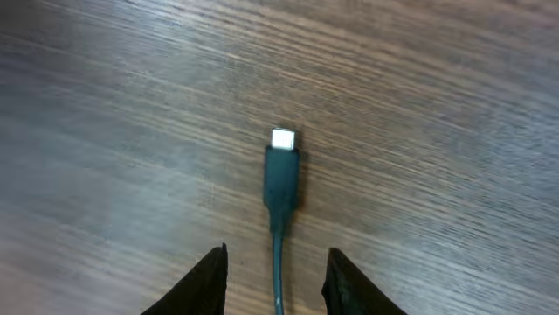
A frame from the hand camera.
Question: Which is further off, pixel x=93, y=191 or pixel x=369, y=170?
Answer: pixel x=93, y=191

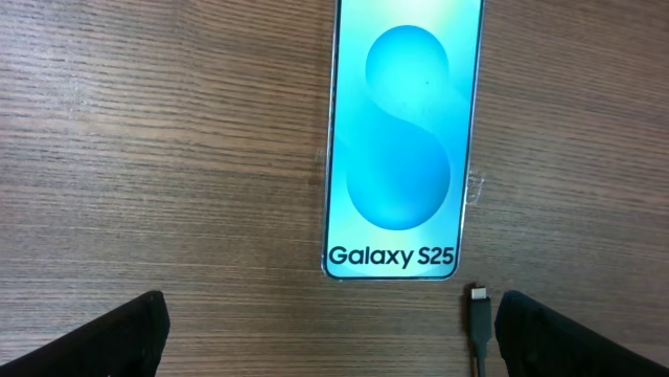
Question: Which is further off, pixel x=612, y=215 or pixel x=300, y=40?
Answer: pixel x=612, y=215

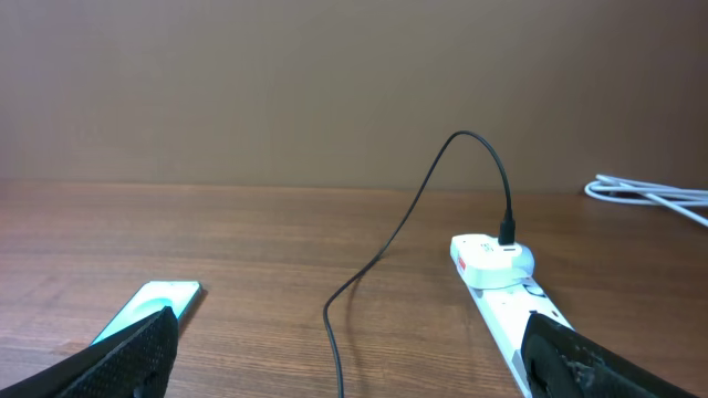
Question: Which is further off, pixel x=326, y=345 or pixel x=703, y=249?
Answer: pixel x=703, y=249

